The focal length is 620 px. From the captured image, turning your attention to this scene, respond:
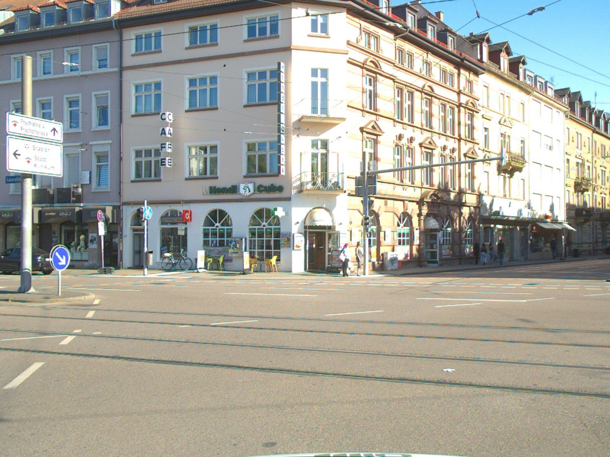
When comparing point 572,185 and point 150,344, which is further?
point 572,185

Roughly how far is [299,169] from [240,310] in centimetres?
2089

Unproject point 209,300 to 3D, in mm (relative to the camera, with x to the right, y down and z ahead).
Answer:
(-2415, 1747, 15788)

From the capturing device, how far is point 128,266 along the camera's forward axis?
38.0 m

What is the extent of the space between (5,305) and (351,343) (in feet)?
32.5

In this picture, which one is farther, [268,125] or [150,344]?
[268,125]

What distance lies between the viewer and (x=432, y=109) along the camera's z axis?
4275 cm

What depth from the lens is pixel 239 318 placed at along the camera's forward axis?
12.0 m

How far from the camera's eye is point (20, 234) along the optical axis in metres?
42.6

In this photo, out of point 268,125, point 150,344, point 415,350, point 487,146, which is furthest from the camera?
point 487,146

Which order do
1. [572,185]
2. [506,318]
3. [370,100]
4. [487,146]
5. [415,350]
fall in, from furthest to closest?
1. [572,185]
2. [487,146]
3. [370,100]
4. [506,318]
5. [415,350]

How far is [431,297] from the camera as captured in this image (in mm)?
16069

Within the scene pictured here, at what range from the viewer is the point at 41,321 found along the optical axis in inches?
464

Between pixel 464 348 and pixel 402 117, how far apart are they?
108ft

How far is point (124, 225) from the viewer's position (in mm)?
38026

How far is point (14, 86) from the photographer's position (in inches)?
1627

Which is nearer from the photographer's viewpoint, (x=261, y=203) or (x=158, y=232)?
(x=261, y=203)

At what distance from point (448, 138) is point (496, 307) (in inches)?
1289

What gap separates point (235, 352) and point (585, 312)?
7282 millimetres

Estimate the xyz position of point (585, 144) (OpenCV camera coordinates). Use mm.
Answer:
(33076, -9478, 71356)

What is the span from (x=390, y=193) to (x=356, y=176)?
386cm

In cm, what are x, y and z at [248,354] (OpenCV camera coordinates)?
(-74, 158, 816)

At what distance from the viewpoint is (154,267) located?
1463 inches
